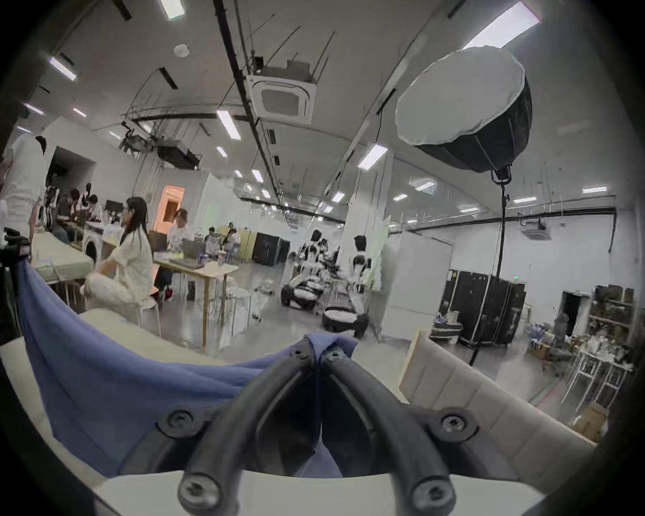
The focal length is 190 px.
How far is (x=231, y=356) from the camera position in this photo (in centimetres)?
155.1

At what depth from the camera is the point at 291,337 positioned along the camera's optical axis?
2.32 m

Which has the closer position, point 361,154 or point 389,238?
point 389,238

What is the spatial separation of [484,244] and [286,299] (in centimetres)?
647.5

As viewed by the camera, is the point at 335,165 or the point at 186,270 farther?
the point at 335,165

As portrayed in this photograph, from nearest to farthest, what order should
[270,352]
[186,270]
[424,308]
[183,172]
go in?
[186,270] < [270,352] < [424,308] < [183,172]

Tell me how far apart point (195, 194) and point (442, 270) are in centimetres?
727.9

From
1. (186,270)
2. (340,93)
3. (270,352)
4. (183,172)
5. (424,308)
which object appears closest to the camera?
(186,270)

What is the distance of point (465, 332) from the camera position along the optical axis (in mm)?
2936

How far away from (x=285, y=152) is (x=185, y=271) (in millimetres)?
6912

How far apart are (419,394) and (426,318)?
96.68 inches

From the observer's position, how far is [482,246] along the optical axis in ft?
16.87

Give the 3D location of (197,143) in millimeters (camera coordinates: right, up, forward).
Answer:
(-4815, 4415, 5581)

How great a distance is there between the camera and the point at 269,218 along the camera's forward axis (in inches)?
301.01

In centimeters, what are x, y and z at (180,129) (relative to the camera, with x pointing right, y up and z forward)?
(-520.1, 468.6, 475.5)

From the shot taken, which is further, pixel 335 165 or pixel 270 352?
pixel 335 165

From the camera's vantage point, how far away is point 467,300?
3.15 meters

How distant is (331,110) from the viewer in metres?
4.08

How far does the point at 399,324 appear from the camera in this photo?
286.4cm

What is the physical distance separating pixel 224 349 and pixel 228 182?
7.40 metres

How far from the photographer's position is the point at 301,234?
311.05 inches

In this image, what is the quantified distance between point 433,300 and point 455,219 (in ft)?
18.64

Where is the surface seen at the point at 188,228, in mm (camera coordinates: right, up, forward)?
(-1946, 430, 2361)
